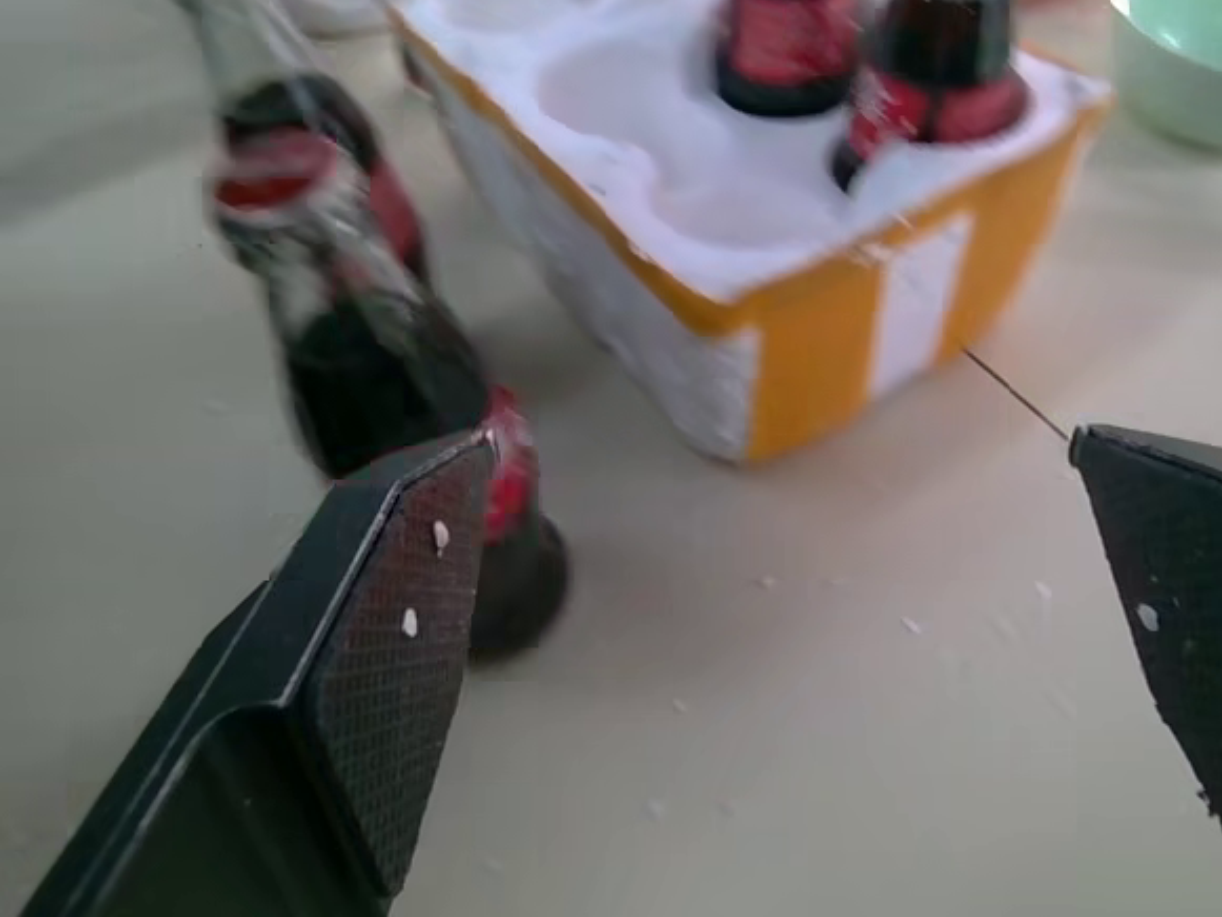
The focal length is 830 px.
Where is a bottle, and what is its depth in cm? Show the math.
Position in the image: (385, 375)
Edge pixels: (307, 449), (470, 340)
Span in the image = √((470 − 307)² + (449 − 340)²) = 196 px
True span ≈ 4.5 cm
Depth = focal length × true span / span in the image = 830 × 4.5 / 196 = 19.1 cm
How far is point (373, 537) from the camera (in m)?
0.069
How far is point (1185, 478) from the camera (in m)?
0.078
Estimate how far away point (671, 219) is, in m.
0.288
